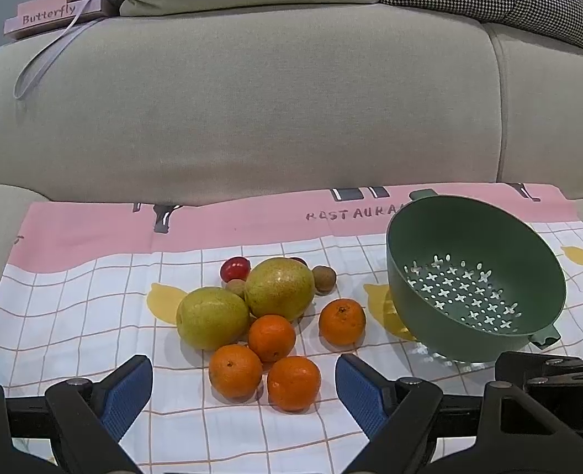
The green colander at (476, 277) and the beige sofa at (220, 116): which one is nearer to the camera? The green colander
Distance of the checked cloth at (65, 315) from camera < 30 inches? Yes
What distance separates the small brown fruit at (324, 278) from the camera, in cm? 43.4 centimetres
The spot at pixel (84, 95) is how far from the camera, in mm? 535 millimetres
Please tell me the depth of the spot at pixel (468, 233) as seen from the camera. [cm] 45.8 centimetres
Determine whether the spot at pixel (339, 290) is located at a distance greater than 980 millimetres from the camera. No
